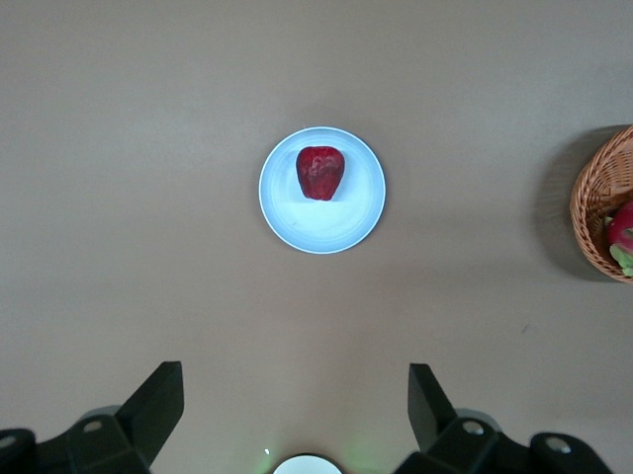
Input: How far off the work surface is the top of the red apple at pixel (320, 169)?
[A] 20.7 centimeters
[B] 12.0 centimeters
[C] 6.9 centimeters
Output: C
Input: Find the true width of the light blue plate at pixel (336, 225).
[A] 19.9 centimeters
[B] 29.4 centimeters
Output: A
